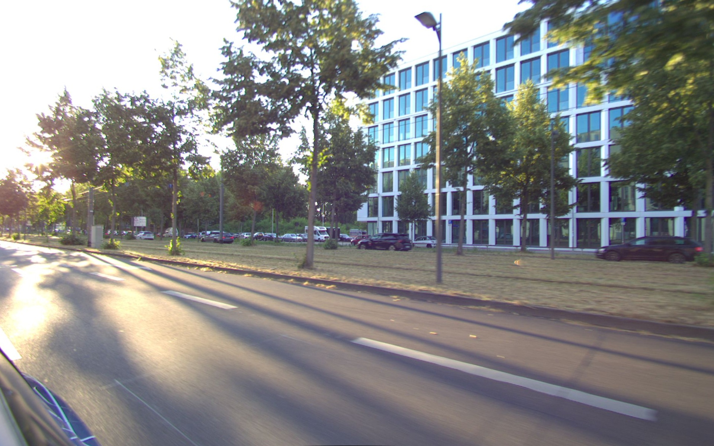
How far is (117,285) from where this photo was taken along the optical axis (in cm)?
983

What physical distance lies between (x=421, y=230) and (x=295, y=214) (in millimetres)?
16636

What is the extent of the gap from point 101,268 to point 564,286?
53.4 feet

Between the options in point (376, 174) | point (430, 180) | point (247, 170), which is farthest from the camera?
point (430, 180)

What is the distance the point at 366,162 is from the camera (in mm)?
25760

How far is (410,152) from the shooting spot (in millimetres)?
50093

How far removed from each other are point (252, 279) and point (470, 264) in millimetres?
9433

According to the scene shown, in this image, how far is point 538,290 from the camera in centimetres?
779

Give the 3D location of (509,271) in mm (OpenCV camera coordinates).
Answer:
(5335, 1645, 12518)

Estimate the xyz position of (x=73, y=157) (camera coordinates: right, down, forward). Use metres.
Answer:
(-18.39, -4.17, 24.57)

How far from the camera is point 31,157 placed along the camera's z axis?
29.6 metres

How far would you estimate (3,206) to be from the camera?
48611 mm

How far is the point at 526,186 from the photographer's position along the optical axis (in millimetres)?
28474

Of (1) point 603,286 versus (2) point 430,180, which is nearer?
(1) point 603,286

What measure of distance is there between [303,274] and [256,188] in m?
21.1

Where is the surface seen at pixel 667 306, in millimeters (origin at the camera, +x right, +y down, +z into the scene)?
(5093, 1319, 5973)

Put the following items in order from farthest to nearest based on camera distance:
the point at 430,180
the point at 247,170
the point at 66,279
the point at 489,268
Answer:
1. the point at 430,180
2. the point at 247,170
3. the point at 489,268
4. the point at 66,279

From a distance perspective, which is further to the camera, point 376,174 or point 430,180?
point 430,180

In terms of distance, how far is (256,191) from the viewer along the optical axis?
3027 cm

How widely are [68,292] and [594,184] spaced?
4142 centimetres

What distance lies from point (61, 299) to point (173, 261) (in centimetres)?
796

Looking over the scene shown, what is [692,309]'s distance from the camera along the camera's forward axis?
224 inches

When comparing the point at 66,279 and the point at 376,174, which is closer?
the point at 66,279
